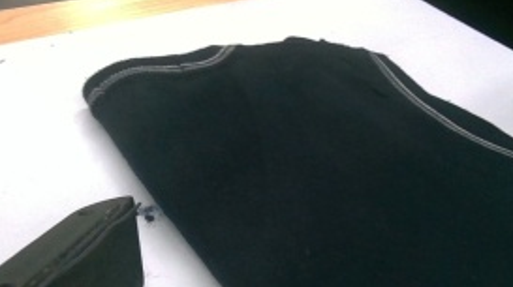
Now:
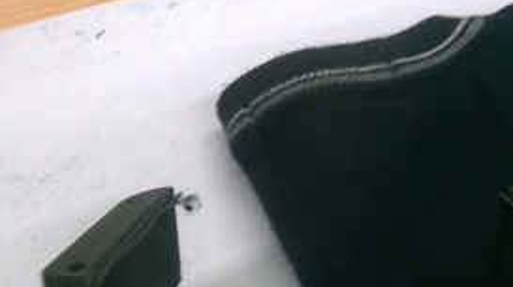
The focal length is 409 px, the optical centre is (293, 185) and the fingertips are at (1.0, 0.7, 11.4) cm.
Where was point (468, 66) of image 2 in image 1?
[226, 68]
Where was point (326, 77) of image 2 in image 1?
[141, 69]
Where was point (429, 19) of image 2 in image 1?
[208, 46]
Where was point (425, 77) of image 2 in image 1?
[201, 72]
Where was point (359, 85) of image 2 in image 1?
[161, 73]
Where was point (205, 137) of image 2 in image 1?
[77, 112]
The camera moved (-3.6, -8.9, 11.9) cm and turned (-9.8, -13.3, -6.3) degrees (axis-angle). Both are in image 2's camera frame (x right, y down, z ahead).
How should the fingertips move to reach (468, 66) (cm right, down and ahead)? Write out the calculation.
Same point in image 1: (226, 68)
Lens distortion: small
Without the rotation = (226, 68) rotated by (9.8, 13.3, 6.3) degrees = (338, -13)
Shift in x = 338 - 468 = -130 px
Pixels from centre = 338 - 293 = 45 px
Depth = (focal length * move right - pixels from centre * move ahead) / shift = (409 * (-3.6) - 45 * 11.9) / (-130) = (-1472.4 - 535.5) / (-130) = -2007.9 / (-130) = 15.4 cm
Right of the camera = (x - centre x) * depth / focal length = (468 - 293) * 15.4 / 409 = 6.6 cm
Down from the camera = (y - centre y) * depth / focal length = (66 - 185) * 15.4 / 409 = -4.5 cm
From the fingertips = (right, down, depth) - fingertips = (6.6, -4.5, 15.4) - (1.0, 0.7, 11.4) = (5.6, -5.2, 4.0) cm
Between the fingers? no
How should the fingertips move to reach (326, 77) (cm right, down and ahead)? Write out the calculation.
Same point in image 1: (141, 69)
Lens distortion: small
Without the rotation = (141, 69) rotated by (9.8, 13.3, 6.3) degrees = (253, -14)
Shift in y = -14 - 77 = -91 px
Pixels from centre = -14 - 185 = -199 px
Depth = (focal length * move down - pixels from centre * move ahead) / shift = (409 * (-8.9) - (-199) * 11.9) / (-91) = (-3640.1 - (-2368.1)) / (-91) = -1272 / (-91) = 14.0 cm
Right of the camera = (x - centre x) * depth / focal length = (326 - 293) * 14.0 / 409 = 1.1 cm
Down from the camera = (y - centre y) * depth / focal length = (77 - 185) * 14.0 / 409 = -3.7 cm
From the fingertips = (right, down, depth) - fingertips = (1.1, -3.7, 14.0) - (1.0, 0.7, 11.4) = (0.1, -4.4, 2.6) cm
Between the fingers? no
